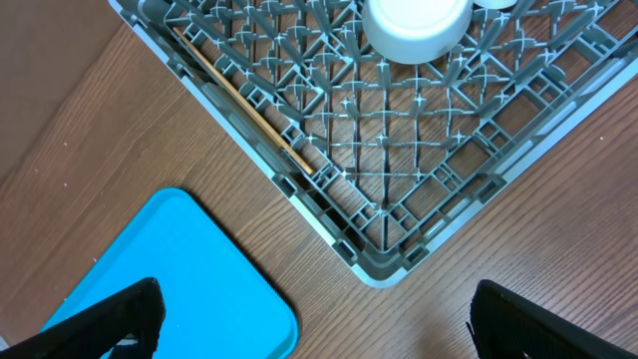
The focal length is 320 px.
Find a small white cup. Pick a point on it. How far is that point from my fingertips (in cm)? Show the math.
Where the fingertips would meet: pixel (315, 297), depth ≈ 9.5 cm
Small white cup: pixel (413, 28), depth ≈ 31.5 cm
Ahead = object depth - fingertip depth = 31.5 - 9.5 = 22.0 cm
Right of the fingertips ≈ 9.5 cm
Down from the fingertips ≈ -18.1 cm
Straight-line distance = √(ahead² + right² + down²) = √(22.0² + 9.5² + (-18.1)²) = 30.0 cm
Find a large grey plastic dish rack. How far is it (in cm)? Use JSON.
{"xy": [384, 237], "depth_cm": 39.9}
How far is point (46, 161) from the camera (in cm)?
55.5
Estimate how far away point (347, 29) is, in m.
0.39
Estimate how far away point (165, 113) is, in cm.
49.5
